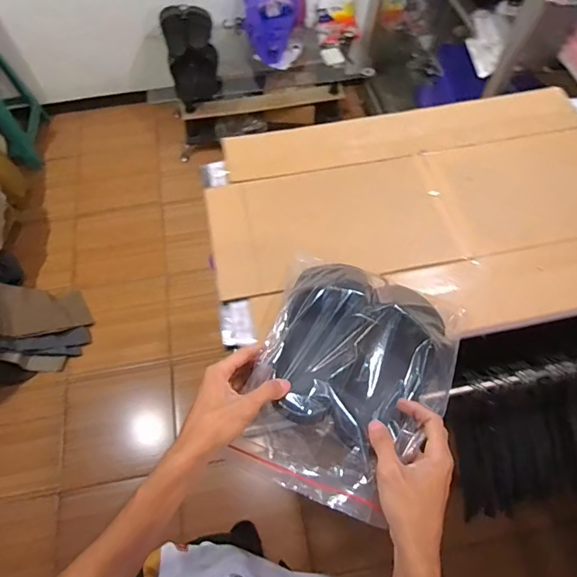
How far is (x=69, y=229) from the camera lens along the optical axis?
6.177 feet

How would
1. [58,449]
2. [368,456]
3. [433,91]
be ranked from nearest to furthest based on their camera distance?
[368,456] < [58,449] < [433,91]

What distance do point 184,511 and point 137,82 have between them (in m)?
2.07

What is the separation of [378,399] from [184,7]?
6.260 ft

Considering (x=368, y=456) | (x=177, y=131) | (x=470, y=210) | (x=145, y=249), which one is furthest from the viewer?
(x=177, y=131)

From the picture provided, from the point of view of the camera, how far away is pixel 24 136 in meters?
2.00

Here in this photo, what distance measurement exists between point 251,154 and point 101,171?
1557 millimetres

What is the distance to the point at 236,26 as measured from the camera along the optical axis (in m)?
2.08

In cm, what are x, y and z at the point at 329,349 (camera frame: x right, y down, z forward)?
(5.0, 7.5, 52.8)

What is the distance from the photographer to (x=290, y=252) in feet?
2.43

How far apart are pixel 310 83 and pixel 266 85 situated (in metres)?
0.23

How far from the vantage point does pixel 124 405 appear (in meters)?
1.58

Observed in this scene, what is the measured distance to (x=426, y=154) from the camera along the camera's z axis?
847 millimetres

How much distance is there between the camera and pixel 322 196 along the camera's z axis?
784 millimetres

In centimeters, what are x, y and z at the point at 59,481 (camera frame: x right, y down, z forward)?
(-77.4, 65.1, 146.2)

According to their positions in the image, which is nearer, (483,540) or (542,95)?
(542,95)

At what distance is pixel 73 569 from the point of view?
0.41 metres

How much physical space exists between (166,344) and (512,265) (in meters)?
1.33

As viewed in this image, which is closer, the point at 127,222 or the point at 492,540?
the point at 492,540

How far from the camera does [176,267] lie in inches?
73.07

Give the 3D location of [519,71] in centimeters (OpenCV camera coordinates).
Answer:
(64.8, -60.8, 121.4)

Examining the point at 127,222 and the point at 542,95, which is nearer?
the point at 542,95

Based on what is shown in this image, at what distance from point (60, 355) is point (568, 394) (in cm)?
165.2
